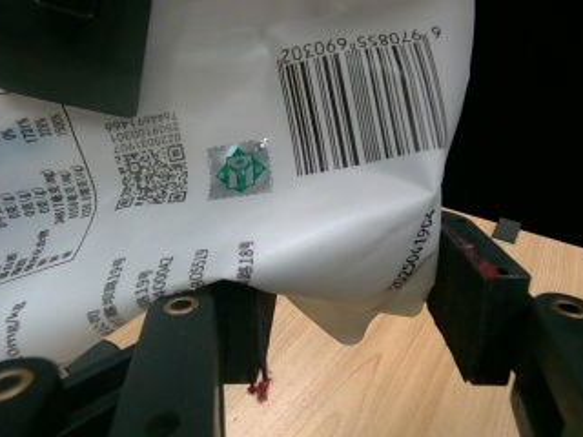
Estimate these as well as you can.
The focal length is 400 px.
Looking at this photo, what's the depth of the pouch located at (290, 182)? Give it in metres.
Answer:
Maybe 0.076 m.
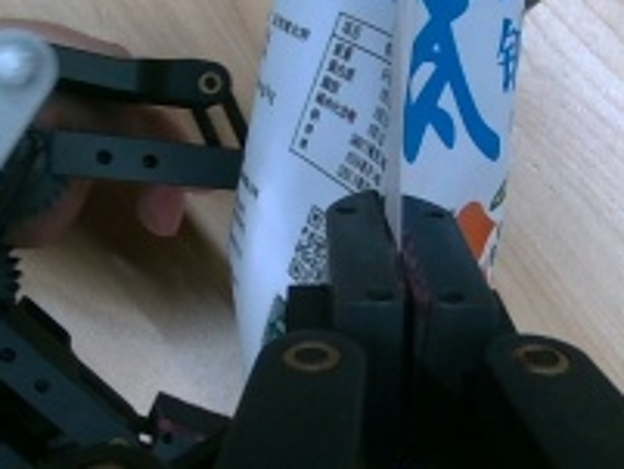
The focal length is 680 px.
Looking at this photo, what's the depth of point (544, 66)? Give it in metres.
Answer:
Maybe 0.243 m.
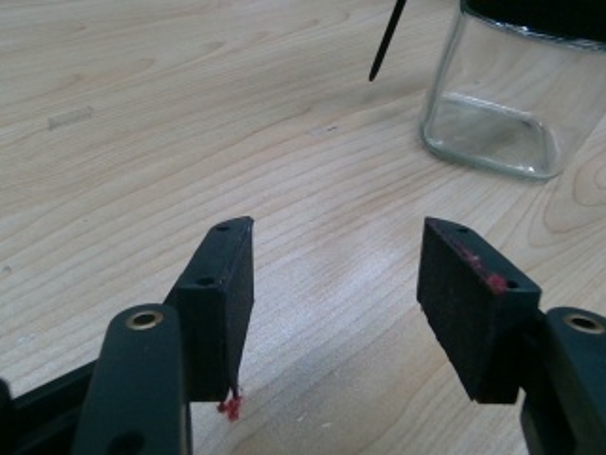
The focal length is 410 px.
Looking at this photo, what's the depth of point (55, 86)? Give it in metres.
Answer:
Maybe 0.219 m.
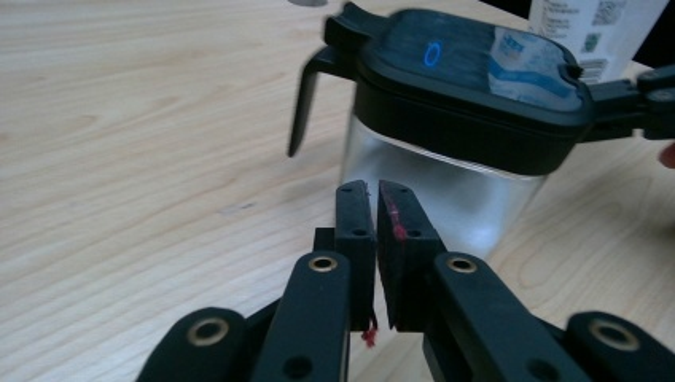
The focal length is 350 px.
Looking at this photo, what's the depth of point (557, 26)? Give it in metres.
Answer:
Maybe 0.230 m.
